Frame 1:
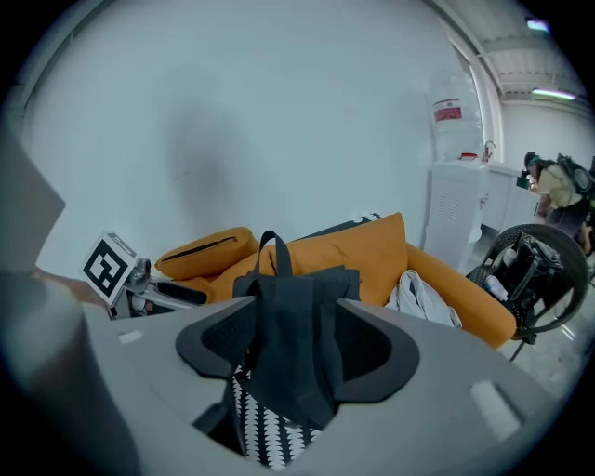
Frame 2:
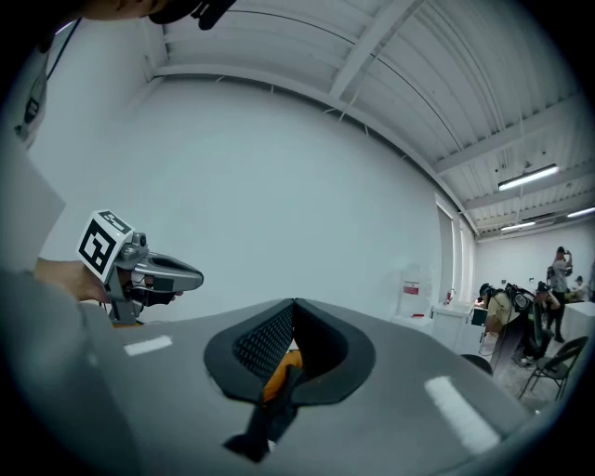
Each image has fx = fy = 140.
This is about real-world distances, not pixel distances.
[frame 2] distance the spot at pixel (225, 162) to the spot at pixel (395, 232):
62.2 in
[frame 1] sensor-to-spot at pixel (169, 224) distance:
16.8 in
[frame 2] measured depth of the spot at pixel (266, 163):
36.4 in
